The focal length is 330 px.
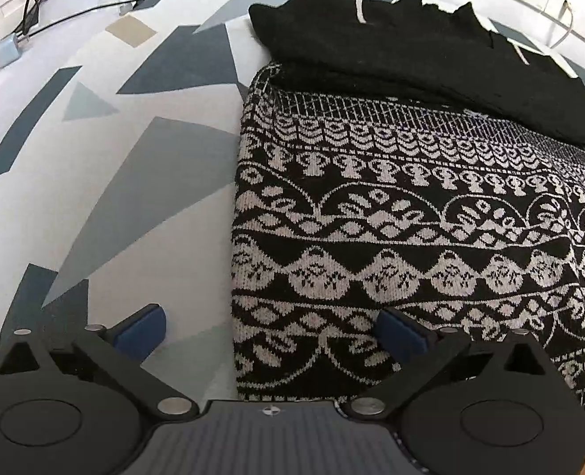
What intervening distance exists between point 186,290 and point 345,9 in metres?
0.328

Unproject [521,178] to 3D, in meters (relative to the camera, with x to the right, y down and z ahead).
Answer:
(0.177, -0.043, 0.207)

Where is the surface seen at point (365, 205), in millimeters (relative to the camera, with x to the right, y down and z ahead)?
(41, -18, 183)

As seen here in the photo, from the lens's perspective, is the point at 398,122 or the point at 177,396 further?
the point at 398,122

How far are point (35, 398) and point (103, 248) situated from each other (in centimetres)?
13.5

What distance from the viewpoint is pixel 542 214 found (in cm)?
18.6

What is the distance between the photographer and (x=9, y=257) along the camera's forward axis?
157 mm

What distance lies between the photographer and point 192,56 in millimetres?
269

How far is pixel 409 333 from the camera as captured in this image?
0.109 meters

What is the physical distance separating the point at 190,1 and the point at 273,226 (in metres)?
0.368

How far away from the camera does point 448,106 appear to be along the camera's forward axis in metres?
0.239

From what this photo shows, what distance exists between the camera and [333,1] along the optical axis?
298mm

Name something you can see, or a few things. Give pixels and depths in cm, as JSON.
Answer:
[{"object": "table", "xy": [126, 186], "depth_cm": 19.1}, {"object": "patterned knit garment", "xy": [401, 222], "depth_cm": 17.9}]

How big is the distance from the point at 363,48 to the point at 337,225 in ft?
0.567

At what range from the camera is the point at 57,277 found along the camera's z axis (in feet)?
0.516

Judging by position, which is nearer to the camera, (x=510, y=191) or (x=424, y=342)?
(x=424, y=342)

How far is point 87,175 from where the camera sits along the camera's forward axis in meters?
0.194
